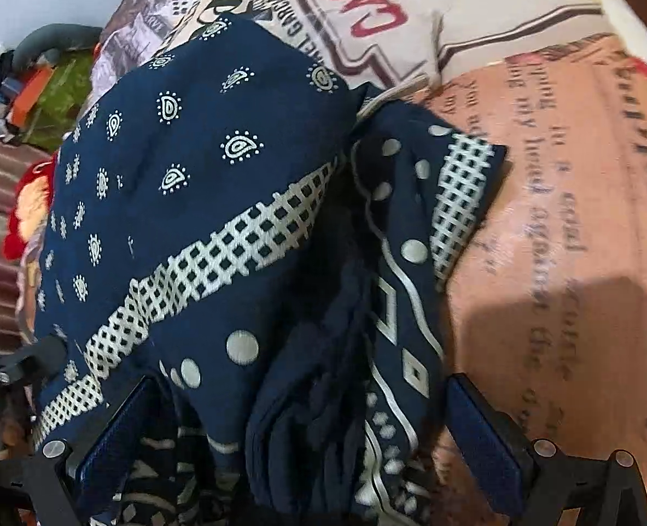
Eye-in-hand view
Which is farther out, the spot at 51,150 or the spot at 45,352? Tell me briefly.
The spot at 51,150, it's more distant.
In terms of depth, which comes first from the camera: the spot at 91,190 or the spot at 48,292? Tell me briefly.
The nearer one is the spot at 91,190.
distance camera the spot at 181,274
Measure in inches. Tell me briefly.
3.5 inches from the camera.
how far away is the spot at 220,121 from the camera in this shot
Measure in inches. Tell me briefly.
The spot at 220,121 sits about 3.5 inches away.
